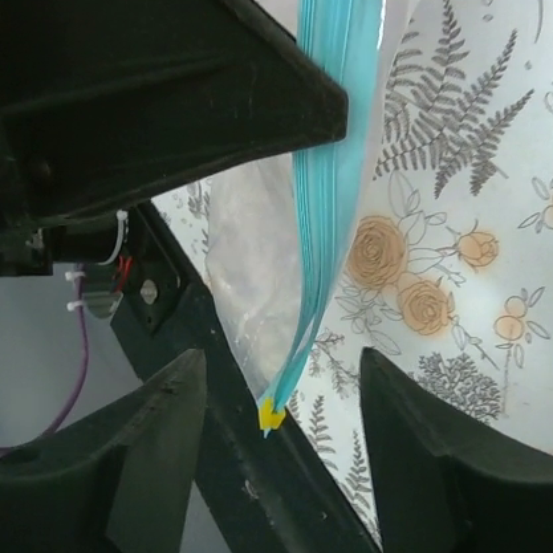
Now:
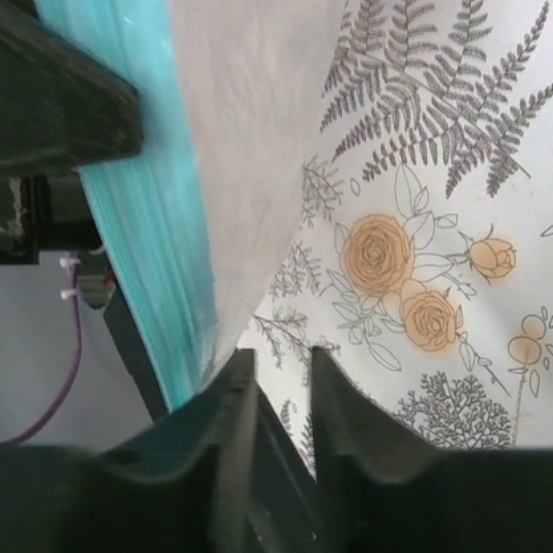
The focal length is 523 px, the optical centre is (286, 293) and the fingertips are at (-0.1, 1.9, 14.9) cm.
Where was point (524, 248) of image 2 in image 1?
[504, 239]
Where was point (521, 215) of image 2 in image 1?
[501, 210]
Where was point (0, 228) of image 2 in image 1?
[27, 242]
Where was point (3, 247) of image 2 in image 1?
[23, 259]
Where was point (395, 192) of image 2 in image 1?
[390, 195]
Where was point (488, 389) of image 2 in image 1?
[479, 364]
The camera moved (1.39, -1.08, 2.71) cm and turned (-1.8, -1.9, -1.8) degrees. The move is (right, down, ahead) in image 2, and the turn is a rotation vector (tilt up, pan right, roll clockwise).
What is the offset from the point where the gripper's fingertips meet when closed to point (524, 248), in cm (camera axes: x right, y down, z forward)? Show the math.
Same point in image 1: (504, 239)
Lens distortion: small
Corrected for the turn = (504, 239) rotated by (1.8, 1.9, 1.8) degrees = (527, 229)
Shift in y = 229 − 248 = -19 px
Pixels from centre = 229 − 293 = -64 px
Depth = (focal length × move down − pixels from centre × move ahead) / shift = (523 × (-1.08) − (-64) × 2.71) / (-19) = (-564.84 − (-173.44)) / (-19) = -391.4 / (-19) = 20.6 cm
Right of the camera = (x − centre x) × depth / focal length = (524 − 286) × 20.6 / 523 = 9.4 cm
Down from the camera = (y − centre y) × depth / focal length = (248 − 293) × 20.6 / 523 = -1.8 cm
Offset = (right, down, depth) − fingertips = (9.4, -1.8, 20.6) − (-0.1, 1.9, 14.9) = (9.5, -3.7, 5.7) cm
Between the fingers? no
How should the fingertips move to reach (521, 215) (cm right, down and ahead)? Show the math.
Same point in image 1: (501, 210)
Lens distortion: small
Corrected for the turn = (501, 210) rotated by (1.8, 1.9, 1.8) degrees = (526, 199)
Shift in y = 199 − 215 = -16 px
Pixels from centre = 199 − 293 = -94 px
Depth = (focal length × move down − pixels from centre × move ahead) / shift = (523 × (-1.08) − (-94) × 2.71) / (-16) = (-564.84 − (-254.74)) / (-16) = -310.1 / (-16) = 19.4 cm
Right of the camera = (x − centre x) × depth / focal length = (521 − 286) × 19.4 / 523 = 8.7 cm
Down from the camera = (y − centre y) × depth / focal length = (215 − 293) × 19.4 / 523 = -2.9 cm
Offset = (right, down, depth) − fingertips = (8.7, -2.9, 19.4) − (-0.1, 1.9, 14.9) = (8.8, -4.8, 4.5) cm
Between the fingers? no
